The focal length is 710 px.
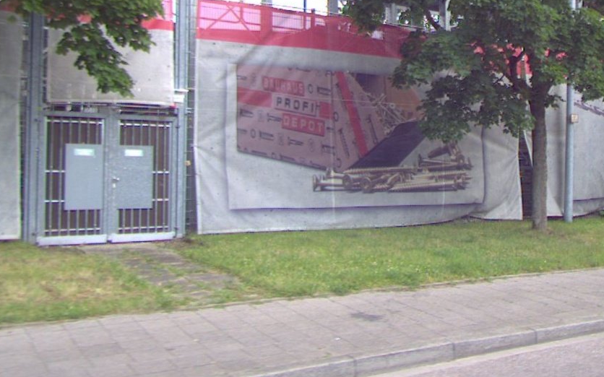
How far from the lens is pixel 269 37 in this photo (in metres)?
13.2

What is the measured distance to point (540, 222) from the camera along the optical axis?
1363 cm

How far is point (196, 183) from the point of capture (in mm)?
12668

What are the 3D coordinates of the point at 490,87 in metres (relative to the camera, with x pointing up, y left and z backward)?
(1.58, -3.08, -11.29)

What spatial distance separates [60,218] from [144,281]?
422 centimetres

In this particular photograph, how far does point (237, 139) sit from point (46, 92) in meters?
3.17

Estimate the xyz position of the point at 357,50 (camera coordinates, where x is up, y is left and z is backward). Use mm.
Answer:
(2646, -1105, -14019)

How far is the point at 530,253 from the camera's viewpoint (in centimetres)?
999

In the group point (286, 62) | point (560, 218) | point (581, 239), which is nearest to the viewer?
point (581, 239)

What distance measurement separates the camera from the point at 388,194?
14.0 metres

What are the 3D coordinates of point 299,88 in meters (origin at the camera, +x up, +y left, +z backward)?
(1.80, 0.03, -13.38)

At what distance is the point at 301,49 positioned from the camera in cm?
1339

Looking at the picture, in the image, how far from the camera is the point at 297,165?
43.6 ft

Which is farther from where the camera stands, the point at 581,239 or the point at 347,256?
the point at 581,239

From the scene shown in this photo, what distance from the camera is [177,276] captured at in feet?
28.9

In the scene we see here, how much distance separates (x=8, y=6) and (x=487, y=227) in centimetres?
861

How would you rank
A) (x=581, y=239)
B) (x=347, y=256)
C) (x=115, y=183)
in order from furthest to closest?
(x=115, y=183), (x=581, y=239), (x=347, y=256)

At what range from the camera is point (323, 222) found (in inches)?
525

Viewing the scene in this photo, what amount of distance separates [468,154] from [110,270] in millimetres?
8853

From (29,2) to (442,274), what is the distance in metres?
6.06

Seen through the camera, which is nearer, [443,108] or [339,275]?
[339,275]

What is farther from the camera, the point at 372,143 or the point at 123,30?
the point at 372,143

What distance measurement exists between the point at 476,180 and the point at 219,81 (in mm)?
6142
